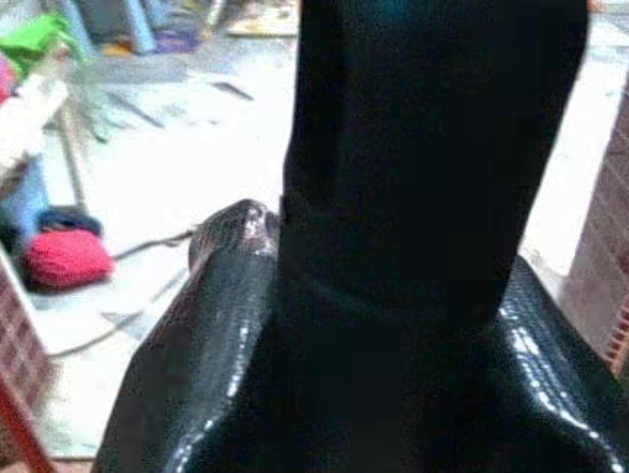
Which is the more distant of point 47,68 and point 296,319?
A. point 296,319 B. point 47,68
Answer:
B
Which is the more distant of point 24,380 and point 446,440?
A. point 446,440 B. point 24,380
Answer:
B
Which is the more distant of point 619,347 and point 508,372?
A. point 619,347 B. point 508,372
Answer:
A
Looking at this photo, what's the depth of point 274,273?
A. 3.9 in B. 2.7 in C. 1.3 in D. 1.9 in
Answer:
B
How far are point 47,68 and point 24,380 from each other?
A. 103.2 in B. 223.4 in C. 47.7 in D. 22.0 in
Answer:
D
